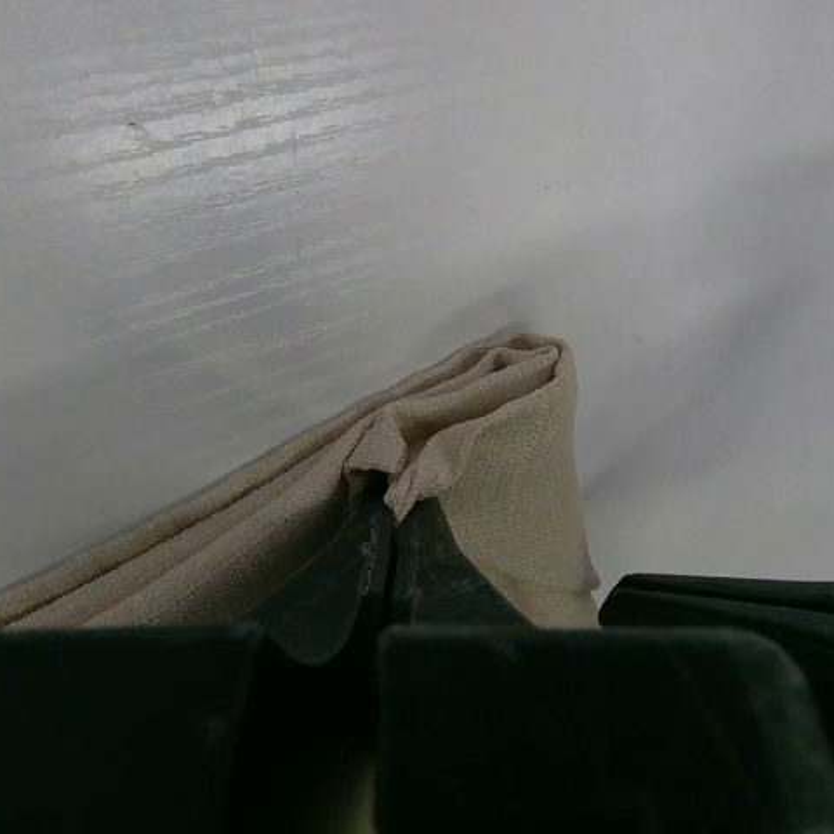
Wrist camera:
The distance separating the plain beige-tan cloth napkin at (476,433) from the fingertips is 2 cm.
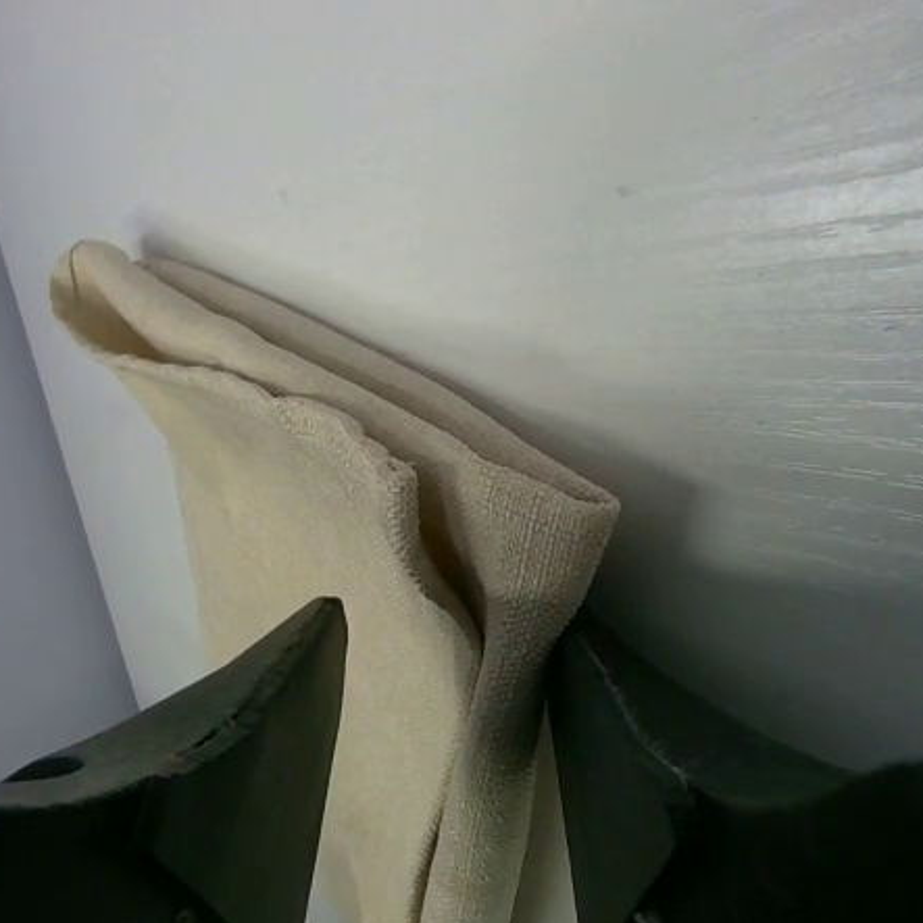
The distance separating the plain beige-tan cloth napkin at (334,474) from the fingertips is 4 cm.
